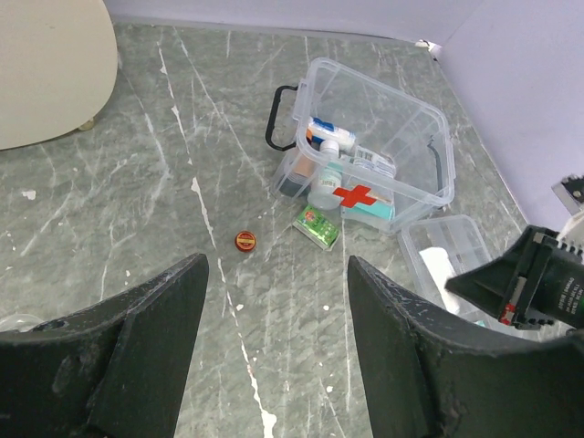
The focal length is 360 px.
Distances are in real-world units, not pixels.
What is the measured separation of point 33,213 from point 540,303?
20.46 inches

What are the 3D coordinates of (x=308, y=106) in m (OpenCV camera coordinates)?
(0.021, -0.137, 0.425)

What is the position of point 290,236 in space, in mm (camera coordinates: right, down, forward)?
(-1, 21, 480)

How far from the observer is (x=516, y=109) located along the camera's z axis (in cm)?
72.4

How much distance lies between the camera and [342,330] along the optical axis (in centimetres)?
45.2

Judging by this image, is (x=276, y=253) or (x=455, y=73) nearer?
(x=276, y=253)

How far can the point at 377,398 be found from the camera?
109 millimetres

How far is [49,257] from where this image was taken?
14.42 inches

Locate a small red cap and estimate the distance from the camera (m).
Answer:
(245, 240), 0.447 m

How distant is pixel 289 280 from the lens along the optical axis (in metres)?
0.454

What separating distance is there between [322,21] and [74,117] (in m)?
0.509

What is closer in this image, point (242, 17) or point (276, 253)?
point (276, 253)

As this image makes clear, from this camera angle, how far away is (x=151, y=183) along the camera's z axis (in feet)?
1.441

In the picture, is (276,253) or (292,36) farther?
(292,36)

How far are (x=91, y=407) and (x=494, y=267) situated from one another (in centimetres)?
40.6

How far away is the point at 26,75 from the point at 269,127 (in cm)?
24.5

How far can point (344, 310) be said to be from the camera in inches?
18.28

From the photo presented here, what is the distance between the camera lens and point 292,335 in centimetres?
42.6

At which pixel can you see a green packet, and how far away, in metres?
(316, 226), 0.476 metres
